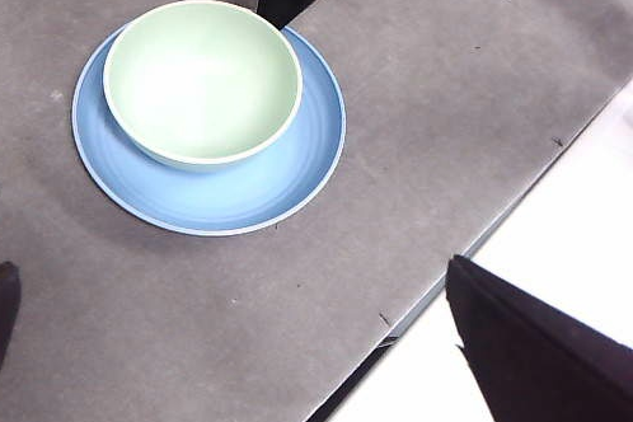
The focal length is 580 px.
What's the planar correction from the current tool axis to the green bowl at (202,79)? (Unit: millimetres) Left: 27 mm, down: 45 mm.
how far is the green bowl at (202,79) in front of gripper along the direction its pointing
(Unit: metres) 0.334 m.
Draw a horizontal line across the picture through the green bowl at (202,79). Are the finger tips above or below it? Below.
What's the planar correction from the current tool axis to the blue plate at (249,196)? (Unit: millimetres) Right: 9 mm, down: 112 mm.
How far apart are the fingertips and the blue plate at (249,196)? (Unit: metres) 0.286 m.
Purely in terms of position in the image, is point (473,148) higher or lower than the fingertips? Higher.
